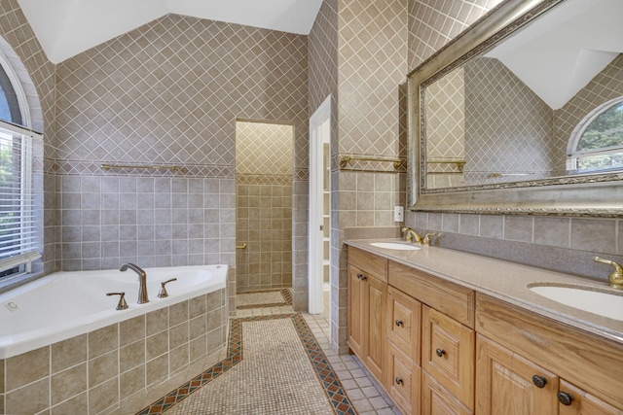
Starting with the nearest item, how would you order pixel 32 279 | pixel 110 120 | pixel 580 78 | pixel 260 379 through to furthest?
pixel 580 78 → pixel 260 379 → pixel 32 279 → pixel 110 120

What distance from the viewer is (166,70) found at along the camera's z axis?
270 centimetres

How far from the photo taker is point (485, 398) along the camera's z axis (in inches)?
37.5

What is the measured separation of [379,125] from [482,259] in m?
1.20

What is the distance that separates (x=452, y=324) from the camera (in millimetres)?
1102

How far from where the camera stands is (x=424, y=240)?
74.3 inches

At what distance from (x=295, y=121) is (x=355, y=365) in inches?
90.5

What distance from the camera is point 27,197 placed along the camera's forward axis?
7.32ft

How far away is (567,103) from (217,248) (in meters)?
2.72

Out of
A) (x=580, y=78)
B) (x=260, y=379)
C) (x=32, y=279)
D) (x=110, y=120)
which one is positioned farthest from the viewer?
(x=110, y=120)

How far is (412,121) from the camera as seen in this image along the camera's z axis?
6.75 ft

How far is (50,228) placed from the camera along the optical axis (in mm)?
2387

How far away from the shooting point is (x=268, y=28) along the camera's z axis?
2.90 meters

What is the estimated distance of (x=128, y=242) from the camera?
2.63 metres

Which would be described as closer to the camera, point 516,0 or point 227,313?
point 516,0

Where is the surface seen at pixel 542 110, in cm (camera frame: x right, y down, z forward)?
(102, -43, 125)

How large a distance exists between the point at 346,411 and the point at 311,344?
0.76m

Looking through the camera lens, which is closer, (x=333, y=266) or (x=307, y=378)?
(x=307, y=378)

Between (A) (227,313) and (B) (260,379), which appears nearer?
(B) (260,379)

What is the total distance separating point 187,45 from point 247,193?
1.71 meters

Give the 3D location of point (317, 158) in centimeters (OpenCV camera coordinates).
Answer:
(6, -49, 285)

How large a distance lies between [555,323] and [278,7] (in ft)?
9.65

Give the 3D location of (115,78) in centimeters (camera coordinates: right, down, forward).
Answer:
(-180, -119, 259)
